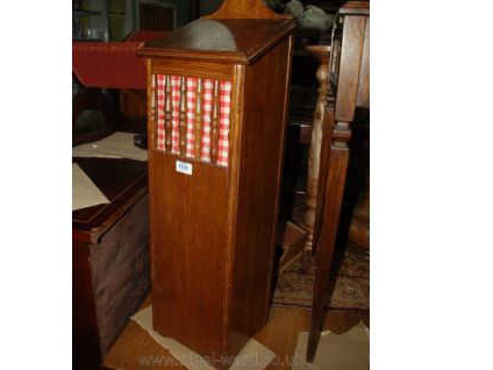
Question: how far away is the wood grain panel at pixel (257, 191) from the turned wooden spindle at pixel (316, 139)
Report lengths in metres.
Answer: Around 0.580 m.

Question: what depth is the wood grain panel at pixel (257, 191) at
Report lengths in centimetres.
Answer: The depth is 106.5 cm.

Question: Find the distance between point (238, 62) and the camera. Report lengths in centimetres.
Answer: Looks like 89.3 cm.

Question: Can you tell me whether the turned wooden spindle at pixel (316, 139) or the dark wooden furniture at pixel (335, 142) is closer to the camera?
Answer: The dark wooden furniture sits closer.

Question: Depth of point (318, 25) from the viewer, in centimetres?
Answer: The depth is 181.9 cm.

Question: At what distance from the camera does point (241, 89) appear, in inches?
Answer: 36.1 in.

